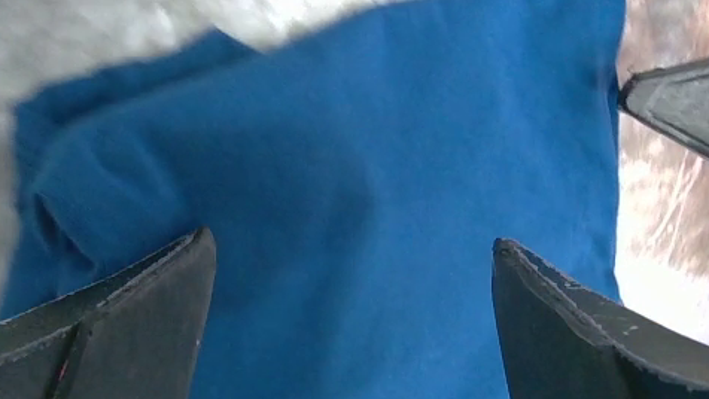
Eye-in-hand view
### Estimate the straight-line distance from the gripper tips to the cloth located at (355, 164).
4.9 cm.

